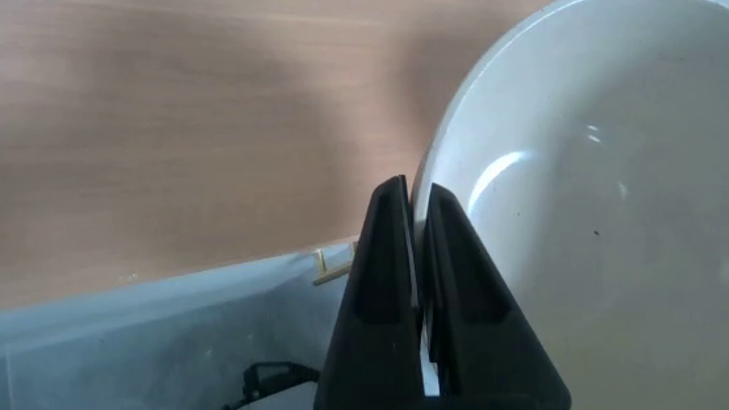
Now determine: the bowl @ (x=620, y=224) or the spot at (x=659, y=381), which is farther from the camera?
bowl @ (x=620, y=224)

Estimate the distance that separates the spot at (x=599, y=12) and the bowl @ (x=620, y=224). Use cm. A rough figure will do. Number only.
8

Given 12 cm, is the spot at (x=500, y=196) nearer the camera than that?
no

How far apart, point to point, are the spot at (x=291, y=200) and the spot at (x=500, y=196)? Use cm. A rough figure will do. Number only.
11

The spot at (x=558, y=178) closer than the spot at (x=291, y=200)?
yes

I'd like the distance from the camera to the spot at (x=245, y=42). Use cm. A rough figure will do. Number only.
24

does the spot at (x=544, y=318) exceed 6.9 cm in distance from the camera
yes

